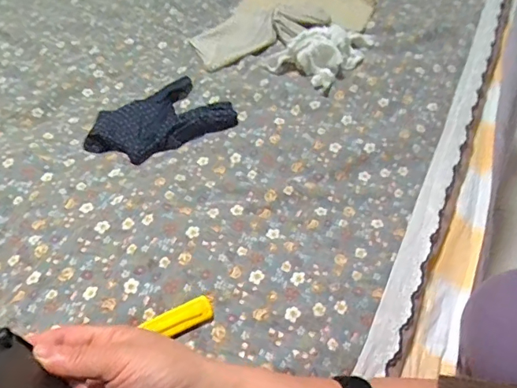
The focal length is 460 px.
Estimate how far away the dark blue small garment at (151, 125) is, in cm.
52.9
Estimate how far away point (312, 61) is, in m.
0.544
